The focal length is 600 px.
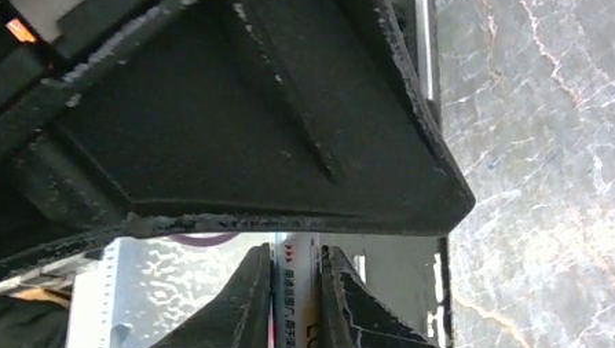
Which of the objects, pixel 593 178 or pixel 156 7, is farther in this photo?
pixel 593 178

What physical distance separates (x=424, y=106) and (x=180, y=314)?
50.1 centimetres

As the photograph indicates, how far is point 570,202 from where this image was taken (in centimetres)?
32.1

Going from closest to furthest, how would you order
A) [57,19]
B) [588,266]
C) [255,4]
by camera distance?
[57,19], [255,4], [588,266]

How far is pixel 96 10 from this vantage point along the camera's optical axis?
0.08 m

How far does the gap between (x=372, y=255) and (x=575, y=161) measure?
150 millimetres

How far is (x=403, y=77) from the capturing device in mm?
117

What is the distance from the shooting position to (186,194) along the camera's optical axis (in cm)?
10.2

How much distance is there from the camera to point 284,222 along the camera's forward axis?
0.374ft

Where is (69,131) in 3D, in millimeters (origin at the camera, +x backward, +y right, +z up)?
(-89, -36, 6)

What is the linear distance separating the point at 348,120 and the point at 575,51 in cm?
27.2

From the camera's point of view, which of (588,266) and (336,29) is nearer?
(336,29)

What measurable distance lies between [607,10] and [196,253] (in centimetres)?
41.1

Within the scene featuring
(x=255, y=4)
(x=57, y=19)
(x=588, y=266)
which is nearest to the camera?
(x=57, y=19)

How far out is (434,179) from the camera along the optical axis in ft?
0.43

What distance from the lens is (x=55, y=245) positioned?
0.09 m

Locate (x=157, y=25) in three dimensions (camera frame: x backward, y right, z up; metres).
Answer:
(-0.083, -0.021, 0.020)

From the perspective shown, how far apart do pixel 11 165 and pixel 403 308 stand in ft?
1.09

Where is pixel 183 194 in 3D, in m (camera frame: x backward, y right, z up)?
(-0.101, -0.021, -0.004)

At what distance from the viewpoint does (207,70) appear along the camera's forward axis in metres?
0.10

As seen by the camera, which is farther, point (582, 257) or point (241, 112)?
point (582, 257)

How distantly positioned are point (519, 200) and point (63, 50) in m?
0.31

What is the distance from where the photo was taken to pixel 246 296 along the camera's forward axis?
106 millimetres
